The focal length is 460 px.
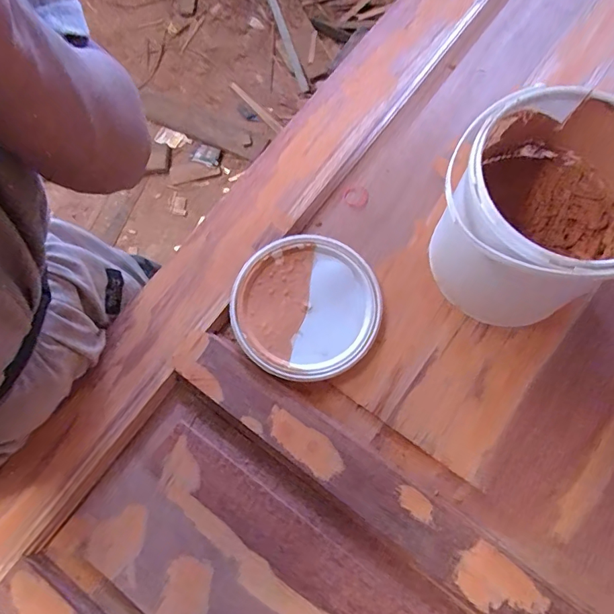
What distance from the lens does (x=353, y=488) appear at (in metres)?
0.494

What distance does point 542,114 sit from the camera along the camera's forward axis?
0.458 meters

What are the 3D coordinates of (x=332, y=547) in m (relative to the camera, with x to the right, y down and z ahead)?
(0.027, 0.255, 0.482)

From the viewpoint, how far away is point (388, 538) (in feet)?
1.572

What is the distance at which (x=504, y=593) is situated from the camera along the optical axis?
0.454 metres

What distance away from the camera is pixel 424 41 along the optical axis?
25.78 inches

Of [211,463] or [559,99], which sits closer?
[559,99]

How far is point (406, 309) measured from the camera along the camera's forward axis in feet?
1.879

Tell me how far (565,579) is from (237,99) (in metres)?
1.819

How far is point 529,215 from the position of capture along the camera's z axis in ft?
1.644

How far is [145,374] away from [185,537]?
0.188 m

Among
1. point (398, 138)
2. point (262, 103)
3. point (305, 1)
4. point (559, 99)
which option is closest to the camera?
point (559, 99)

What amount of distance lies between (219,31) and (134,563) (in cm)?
204.4

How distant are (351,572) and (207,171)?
58.62 inches

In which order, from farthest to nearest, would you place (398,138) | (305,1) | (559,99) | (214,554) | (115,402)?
(305,1)
(398,138)
(115,402)
(214,554)
(559,99)

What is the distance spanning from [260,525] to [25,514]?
0.265 m

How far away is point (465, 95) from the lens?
2.159ft

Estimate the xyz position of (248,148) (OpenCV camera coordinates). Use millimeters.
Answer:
(-215, -587, 1682)

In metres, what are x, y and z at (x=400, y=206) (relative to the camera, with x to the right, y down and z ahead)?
(0.126, -0.135, 0.612)

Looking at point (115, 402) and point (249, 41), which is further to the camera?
point (249, 41)

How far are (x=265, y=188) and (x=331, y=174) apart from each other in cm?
9.4

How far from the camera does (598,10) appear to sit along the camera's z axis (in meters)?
0.756

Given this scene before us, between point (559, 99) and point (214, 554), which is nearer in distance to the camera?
point (559, 99)
